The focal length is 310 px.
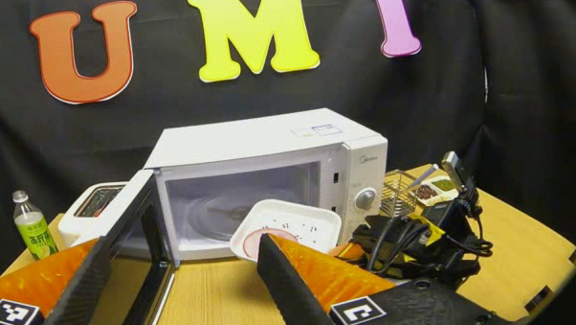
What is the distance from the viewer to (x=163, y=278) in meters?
0.433

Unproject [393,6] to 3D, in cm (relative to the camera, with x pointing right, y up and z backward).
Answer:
(37.4, 51.3, -81.5)

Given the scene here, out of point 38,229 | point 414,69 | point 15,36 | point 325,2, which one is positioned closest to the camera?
point 38,229

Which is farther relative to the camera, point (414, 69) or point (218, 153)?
point (414, 69)

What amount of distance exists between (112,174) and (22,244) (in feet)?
1.430

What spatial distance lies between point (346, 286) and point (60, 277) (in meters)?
0.110

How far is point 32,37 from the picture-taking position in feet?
1.662

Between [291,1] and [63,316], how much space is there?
879mm

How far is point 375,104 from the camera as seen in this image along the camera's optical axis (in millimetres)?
904

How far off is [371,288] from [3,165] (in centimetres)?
91.6

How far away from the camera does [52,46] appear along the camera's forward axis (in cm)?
53.8

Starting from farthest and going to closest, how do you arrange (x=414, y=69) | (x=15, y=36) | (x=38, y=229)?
(x=414, y=69)
(x=15, y=36)
(x=38, y=229)

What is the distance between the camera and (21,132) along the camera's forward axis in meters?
0.561

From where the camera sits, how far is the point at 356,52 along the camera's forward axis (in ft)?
2.715

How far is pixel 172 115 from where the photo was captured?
2.381 feet

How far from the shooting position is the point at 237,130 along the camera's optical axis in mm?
586

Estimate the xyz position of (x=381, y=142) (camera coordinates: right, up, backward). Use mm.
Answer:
(152, 30, -479)

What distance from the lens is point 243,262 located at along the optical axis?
0.542 metres

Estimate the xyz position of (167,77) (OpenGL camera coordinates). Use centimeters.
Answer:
(-29.7, 24.1, -69.3)

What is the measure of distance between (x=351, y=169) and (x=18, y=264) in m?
0.676

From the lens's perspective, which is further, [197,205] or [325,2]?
[325,2]

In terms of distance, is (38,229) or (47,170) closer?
(38,229)

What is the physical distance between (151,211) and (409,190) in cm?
50.6
